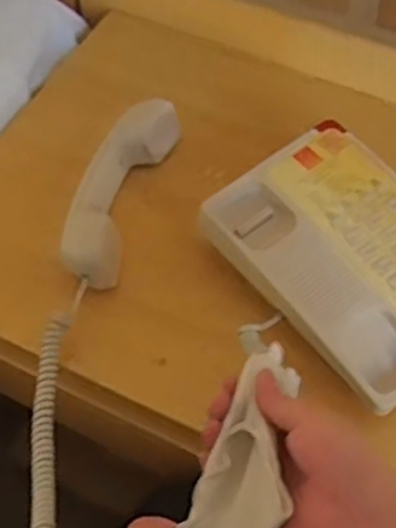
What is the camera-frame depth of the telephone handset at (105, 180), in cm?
67.1
